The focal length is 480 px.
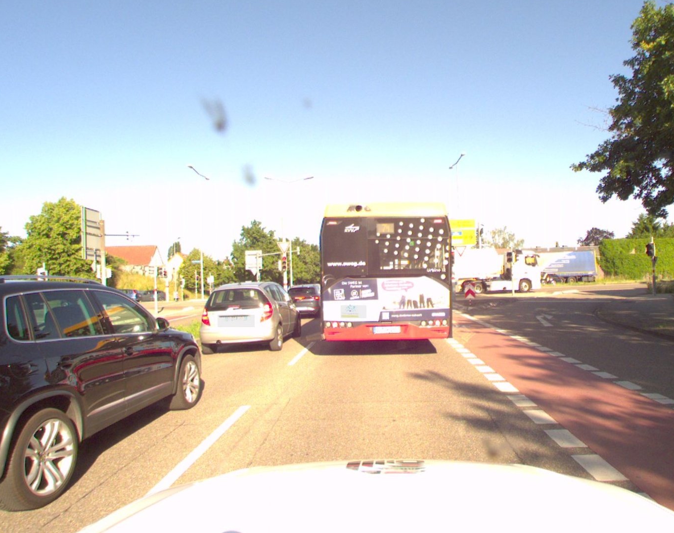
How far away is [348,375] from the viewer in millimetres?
7660

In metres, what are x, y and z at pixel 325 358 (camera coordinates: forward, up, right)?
(9.41, -1.78, -0.18)

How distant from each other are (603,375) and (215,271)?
7056 centimetres

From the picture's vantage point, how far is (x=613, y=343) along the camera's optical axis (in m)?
10.4

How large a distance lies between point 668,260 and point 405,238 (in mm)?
67249

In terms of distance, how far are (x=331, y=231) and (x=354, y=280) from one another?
3.33 ft

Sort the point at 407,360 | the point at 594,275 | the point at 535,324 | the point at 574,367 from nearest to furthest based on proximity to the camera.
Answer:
the point at 574,367, the point at 407,360, the point at 535,324, the point at 594,275

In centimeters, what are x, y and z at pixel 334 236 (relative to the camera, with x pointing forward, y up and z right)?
(924, 55, 0)

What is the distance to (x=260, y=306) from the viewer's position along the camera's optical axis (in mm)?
10636

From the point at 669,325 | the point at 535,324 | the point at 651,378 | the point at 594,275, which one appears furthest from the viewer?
the point at 594,275

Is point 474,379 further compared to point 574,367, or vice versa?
point 574,367

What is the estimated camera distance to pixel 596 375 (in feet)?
23.0

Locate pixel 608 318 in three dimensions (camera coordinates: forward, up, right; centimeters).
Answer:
(1513, -172, 908)

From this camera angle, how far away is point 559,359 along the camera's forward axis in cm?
845

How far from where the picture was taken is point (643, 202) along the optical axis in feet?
45.0

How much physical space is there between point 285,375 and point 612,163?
11459 millimetres

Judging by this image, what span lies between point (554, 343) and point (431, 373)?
4629 mm

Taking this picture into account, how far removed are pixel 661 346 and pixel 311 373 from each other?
764 cm

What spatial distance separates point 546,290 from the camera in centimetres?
3712

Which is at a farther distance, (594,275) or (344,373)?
(594,275)

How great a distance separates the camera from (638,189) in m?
13.8

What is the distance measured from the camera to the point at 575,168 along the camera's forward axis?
13902 millimetres

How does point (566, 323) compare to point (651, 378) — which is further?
point (566, 323)
